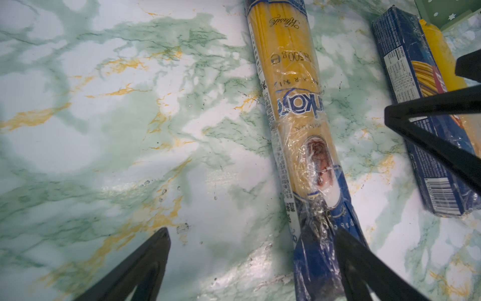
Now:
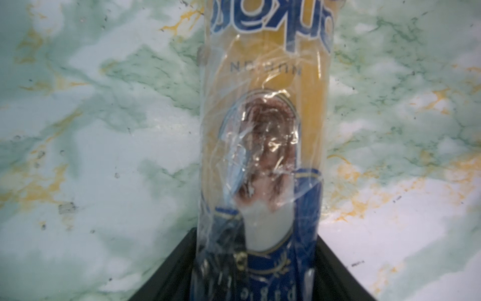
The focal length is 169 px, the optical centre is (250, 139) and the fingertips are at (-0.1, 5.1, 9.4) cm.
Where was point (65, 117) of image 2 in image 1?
[181, 164]
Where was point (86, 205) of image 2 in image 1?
[196, 223]
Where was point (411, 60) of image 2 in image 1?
[349, 115]
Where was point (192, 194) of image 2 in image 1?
[261, 202]
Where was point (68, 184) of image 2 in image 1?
[183, 210]
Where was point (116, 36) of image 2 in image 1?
[209, 113]
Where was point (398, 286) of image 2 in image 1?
[377, 239]
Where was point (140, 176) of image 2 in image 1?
[229, 196]
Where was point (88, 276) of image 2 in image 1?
[199, 279]
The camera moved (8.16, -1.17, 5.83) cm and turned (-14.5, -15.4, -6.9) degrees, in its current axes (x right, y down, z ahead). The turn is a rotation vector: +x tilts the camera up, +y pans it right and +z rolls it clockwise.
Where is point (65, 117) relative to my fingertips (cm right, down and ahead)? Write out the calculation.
In image 1: (181, 164)
Lens distortion: small
Corrected for the turn = (181, 164) rotated by (14.5, 15.4, 6.9) degrees = (230, 115)
Parallax in x = 230 − 65 = 165 px
Pixels from centre = 230 − 250 = -20 px
Depth = (focal length × move right − pixels from centre × move ahead) / parallax = (169 × 8.16 − (-20) × 5.83) / 165 = (1379.04 − (-116.6)) / 165 = 1495.64 / 165 = 9.1 cm
Right of the camera = (x − centre x) × depth / focal length = (65 − 250) × 9.1 / 169 = -10.0 cm
Down from the camera = (y − centre y) × depth / focal length = (117 − 139) × 9.1 / 169 = -1.2 cm
From the fingertips = (right, down, depth) − fingertips = (-10.0, -1.2, 9.1) − (-0.1, 5.1, 9.4) = (-9.9, -6.3, -0.3) cm
Would the fingertips close on that exact spot? no
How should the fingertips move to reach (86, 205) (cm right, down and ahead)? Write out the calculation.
In image 1: (196, 223)
Lens distortion: small
Corrected for the turn = (196, 223) rotated by (14.5, 15.4, 6.9) degrees = (240, 168)
Parallax in x = 240 − 86 = 154 px
Pixels from centre = 240 − 250 = -10 px
Depth = (focal length × move right − pixels from centre × move ahead) / parallax = (169 × 8.16 − (-10) × 5.83) / 154 = (1379.04 − (-58.3)) / 154 = 1437.34 / 154 = 9.3 cm
Right of the camera ≈ -9.2 cm
Down from the camera ≈ 3.4 cm
From the fingertips = (right, down, depth) − fingertips = (-9.2, 3.4, 9.3) − (-0.1, 5.1, 9.4) = (-9.1, -1.7, -0.1) cm
Would the fingertips close on that exact spot? no
